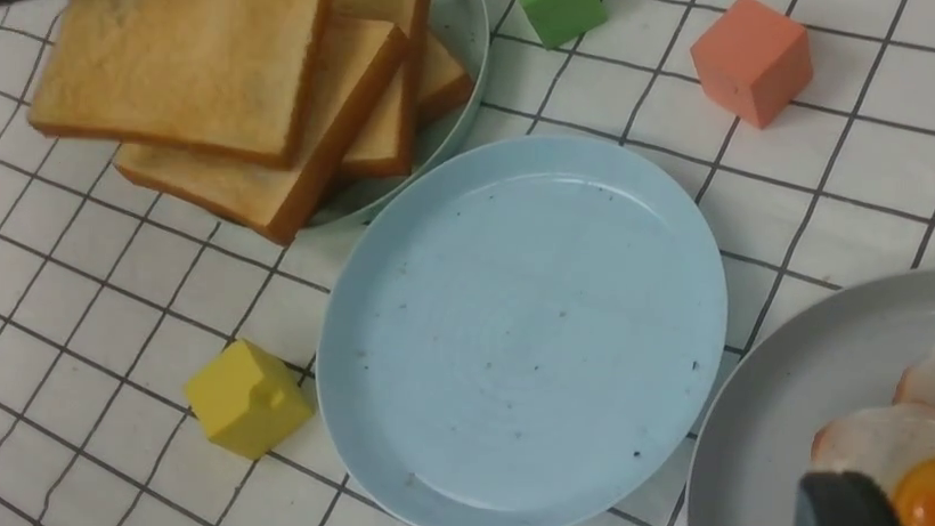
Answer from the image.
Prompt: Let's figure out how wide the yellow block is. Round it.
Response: 5 centimeters

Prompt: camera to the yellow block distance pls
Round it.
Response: 46 centimeters

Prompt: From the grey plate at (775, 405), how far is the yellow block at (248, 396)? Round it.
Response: 23 centimeters

